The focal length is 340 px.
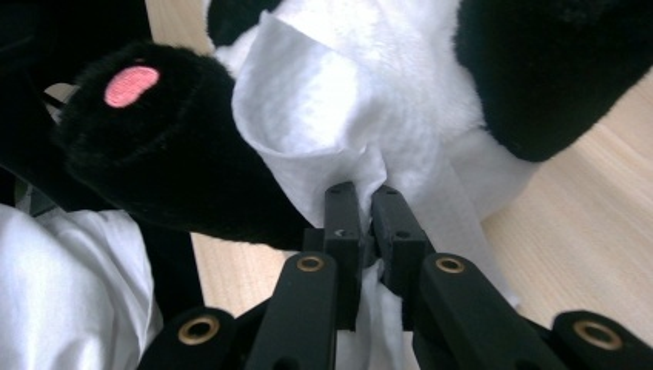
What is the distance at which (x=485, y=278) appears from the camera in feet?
0.209

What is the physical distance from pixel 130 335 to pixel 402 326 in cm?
26.8

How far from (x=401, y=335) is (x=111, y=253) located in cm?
31.6

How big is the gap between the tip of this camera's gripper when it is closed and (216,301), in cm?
10.3

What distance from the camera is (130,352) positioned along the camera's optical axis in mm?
256

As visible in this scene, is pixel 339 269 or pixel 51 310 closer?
pixel 339 269

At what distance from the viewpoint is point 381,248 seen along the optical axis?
0.279 feet

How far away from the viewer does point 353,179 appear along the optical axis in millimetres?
98

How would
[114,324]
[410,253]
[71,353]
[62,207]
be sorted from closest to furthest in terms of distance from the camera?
[410,253], [71,353], [114,324], [62,207]

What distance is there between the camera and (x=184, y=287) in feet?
1.003

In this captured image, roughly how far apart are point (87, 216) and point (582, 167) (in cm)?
41.0

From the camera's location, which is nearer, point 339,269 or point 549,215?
point 339,269

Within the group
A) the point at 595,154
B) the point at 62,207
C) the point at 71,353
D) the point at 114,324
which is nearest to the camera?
the point at 595,154

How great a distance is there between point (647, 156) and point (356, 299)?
17.7 centimetres

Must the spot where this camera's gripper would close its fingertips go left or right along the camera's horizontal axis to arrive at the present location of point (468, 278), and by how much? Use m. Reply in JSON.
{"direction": "right", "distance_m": 0.018}

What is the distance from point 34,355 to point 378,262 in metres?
0.271

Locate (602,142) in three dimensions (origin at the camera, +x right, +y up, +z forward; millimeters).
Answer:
(142, 22, 170)

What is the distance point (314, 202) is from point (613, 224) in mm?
144

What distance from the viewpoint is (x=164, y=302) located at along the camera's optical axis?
296 millimetres

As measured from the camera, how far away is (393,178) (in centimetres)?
9.8

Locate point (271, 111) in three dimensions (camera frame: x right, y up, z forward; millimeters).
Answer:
(-14, 19, 87)

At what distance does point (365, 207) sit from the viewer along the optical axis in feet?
0.323

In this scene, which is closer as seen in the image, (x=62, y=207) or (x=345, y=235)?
(x=345, y=235)

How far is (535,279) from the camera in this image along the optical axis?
146mm

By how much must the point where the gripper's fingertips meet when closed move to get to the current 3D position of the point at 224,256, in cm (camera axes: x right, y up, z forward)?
(-6.5, -3.3, 7.1)

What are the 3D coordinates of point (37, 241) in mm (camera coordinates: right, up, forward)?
(-242, -47, 278)

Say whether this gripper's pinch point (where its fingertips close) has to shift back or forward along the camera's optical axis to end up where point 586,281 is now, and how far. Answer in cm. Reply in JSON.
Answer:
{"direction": "forward", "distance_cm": 2.9}
